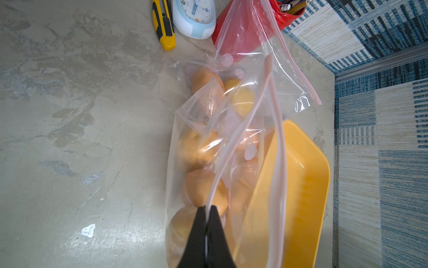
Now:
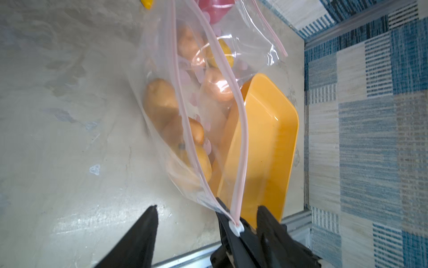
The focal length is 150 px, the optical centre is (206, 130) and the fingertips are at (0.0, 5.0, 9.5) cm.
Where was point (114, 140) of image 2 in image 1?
[114, 194]
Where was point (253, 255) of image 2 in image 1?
out of view
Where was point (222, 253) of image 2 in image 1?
out of view
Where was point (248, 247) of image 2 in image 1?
out of view
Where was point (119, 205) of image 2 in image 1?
out of view
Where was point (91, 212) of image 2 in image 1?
out of view
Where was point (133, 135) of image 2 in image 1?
[136, 187]
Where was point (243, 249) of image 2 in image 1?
out of view
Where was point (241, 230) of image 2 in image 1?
out of view
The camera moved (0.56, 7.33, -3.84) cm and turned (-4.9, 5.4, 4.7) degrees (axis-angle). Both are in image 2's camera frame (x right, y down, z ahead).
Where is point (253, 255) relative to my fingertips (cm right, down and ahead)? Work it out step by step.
Match in image 1: out of view, so can't triangulate
Depth by eye ~ 16.1 cm
Right of the camera ~ 5.1 cm
Down from the camera ~ 12.6 cm
From the fingertips = (right, down, depth) - fingertips = (5.1, 12.6, 16.1) - (0.0, 5.0, 9.5) = (5.1, 7.6, 6.6) cm
Between the fingers? no
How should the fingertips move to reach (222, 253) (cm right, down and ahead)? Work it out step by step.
Match in image 1: out of view, so can't triangulate
Depth by eye ~ 20.7 cm
Right of the camera ~ 2.1 cm
Down from the camera ~ 16.0 cm
From the fingertips = (right, down, depth) - fingertips = (2.1, 16.0, 20.7) - (0.0, 5.0, 9.5) = (2.1, 11.0, 11.2) cm
Between the fingers? no
